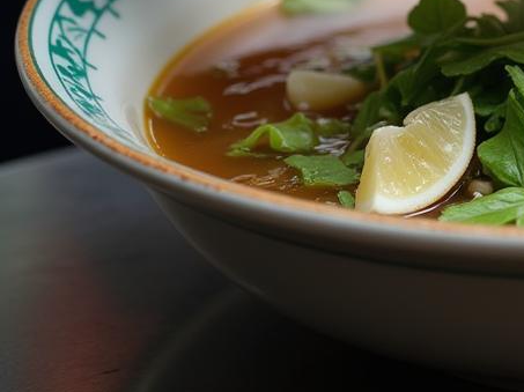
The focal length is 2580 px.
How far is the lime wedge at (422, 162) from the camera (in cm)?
63.7
